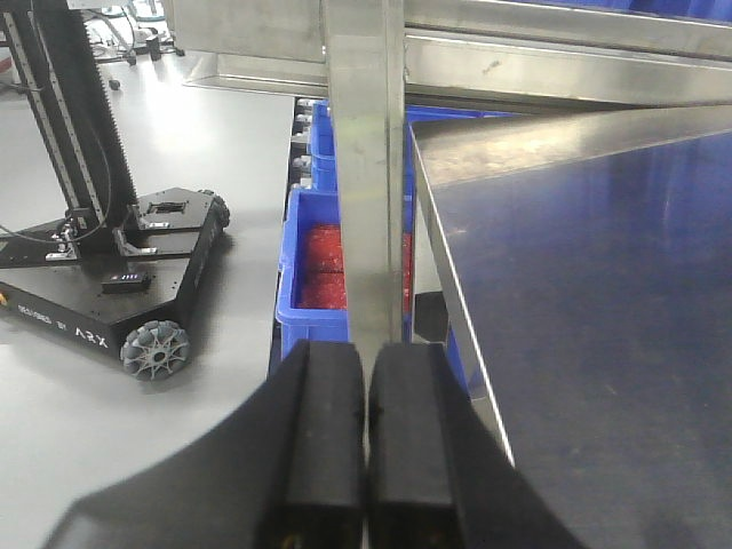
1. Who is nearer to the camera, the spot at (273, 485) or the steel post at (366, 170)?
spot at (273, 485)
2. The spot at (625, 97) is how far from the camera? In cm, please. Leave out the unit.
54.1
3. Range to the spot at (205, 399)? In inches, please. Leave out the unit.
49.1
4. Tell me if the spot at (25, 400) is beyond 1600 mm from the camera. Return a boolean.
false
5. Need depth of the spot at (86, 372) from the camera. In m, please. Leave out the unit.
1.358
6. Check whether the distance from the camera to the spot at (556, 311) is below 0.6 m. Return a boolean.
true
